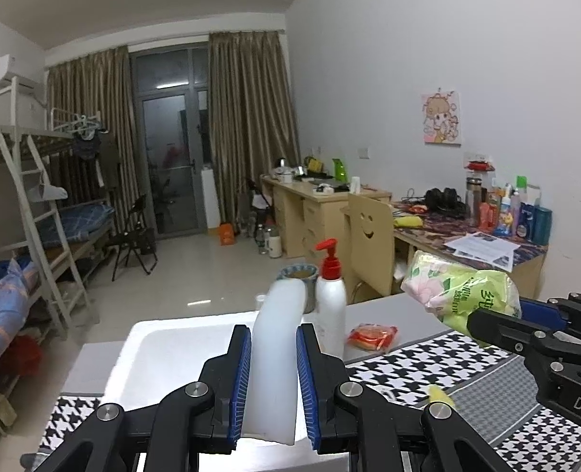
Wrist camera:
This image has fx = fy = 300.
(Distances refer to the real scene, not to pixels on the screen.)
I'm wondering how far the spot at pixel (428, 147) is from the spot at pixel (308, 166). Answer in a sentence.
Going straight from the spot at pixel (308, 166) to the spot at pixel (428, 147) covers 164 cm.
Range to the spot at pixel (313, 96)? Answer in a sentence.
The camera sees the spot at pixel (313, 96) at a depth of 306 cm.
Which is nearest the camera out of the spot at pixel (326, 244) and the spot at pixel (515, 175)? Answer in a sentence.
In the comparison between the spot at pixel (326, 244) and the spot at pixel (515, 175), the closer to the camera is the spot at pixel (326, 244).
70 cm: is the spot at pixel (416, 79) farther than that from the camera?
yes
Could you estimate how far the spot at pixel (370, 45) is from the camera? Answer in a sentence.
The scene depth at the spot at pixel (370, 45) is 185 cm.
